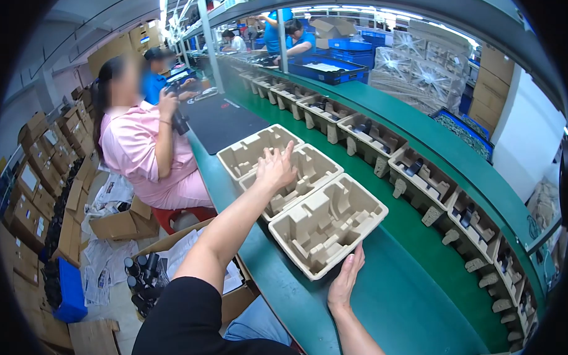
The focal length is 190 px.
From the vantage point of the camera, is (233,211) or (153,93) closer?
(233,211)

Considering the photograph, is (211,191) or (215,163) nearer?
(211,191)

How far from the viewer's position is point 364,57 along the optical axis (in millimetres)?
2221

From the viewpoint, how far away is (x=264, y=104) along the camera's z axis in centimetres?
104.9

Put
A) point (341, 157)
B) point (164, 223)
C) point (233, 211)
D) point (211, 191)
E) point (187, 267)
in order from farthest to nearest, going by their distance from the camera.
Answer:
point (164, 223)
point (341, 157)
point (211, 191)
point (233, 211)
point (187, 267)

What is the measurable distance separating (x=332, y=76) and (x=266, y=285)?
47.02 inches

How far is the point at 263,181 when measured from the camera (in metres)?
0.404

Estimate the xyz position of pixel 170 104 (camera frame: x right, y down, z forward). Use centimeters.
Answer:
(-47.4, -31.0, 65.3)

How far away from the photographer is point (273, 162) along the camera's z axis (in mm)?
451

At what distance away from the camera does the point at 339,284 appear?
296 millimetres

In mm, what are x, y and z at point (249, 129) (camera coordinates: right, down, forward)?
(-149, -205, 792)

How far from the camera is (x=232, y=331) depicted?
41.1 centimetres

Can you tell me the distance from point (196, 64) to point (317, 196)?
293.4cm

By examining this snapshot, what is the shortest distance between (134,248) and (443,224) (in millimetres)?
1937

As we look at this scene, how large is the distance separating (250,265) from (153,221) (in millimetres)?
1350

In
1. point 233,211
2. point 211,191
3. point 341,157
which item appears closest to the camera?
point 233,211

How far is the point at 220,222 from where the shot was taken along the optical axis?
319mm

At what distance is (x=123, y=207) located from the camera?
1.126 metres

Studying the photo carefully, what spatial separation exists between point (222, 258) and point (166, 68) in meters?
1.577

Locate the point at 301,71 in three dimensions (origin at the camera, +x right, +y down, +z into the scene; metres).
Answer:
(0.131, -0.777, 1.241)

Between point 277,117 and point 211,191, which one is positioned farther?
point 277,117

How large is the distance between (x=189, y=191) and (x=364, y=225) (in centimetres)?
77.2

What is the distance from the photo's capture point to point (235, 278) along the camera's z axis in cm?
76.4
